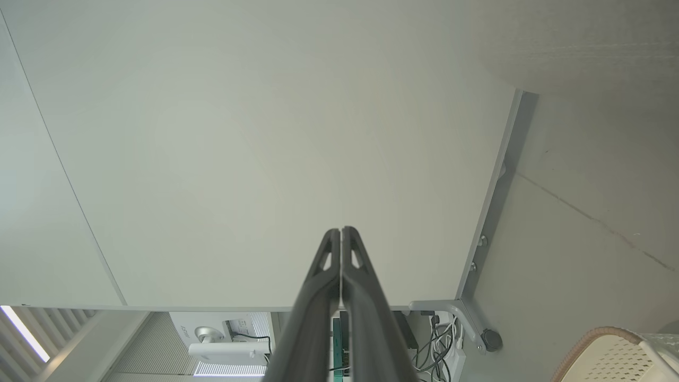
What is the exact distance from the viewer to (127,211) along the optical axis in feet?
2.173

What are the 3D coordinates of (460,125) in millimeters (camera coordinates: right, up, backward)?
(298, 157, -627)

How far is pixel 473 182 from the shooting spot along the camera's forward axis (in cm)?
68.8

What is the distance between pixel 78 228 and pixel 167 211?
244 mm

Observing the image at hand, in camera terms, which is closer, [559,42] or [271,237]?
[559,42]

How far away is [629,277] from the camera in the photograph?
16.94 inches

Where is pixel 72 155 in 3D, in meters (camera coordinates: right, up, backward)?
(-0.624, 0.082, -0.592)

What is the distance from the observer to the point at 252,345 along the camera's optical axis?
42.75 inches

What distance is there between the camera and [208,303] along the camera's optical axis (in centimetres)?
80.7

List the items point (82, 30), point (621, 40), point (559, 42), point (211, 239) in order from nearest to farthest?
1. point (621, 40)
2. point (559, 42)
3. point (82, 30)
4. point (211, 239)

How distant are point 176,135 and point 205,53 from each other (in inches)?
7.67

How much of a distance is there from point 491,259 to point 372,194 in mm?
442

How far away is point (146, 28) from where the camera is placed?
1.658 feet

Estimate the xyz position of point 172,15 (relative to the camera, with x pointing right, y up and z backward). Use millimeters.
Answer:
(-326, 345, -499)

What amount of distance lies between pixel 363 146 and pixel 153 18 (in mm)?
507

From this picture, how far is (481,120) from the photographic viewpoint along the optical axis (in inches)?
24.54

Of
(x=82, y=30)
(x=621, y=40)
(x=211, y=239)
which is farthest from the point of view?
(x=211, y=239)

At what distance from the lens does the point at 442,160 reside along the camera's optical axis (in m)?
0.660

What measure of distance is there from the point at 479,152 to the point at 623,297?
0.390 meters

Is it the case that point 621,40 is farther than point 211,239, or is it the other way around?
point 211,239

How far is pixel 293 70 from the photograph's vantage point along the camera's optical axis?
0.564 meters

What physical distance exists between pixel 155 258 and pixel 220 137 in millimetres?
413
